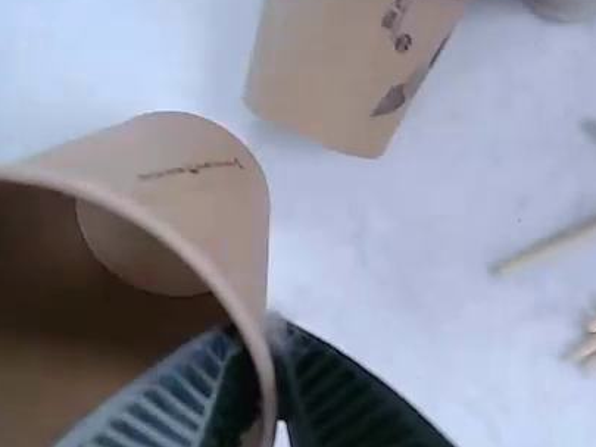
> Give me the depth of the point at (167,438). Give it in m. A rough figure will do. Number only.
0.10
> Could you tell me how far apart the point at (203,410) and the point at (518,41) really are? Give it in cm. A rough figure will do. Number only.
19
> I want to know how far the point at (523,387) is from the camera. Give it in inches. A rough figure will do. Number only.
10
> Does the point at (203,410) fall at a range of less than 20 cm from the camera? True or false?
True
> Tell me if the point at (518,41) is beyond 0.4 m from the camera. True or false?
False
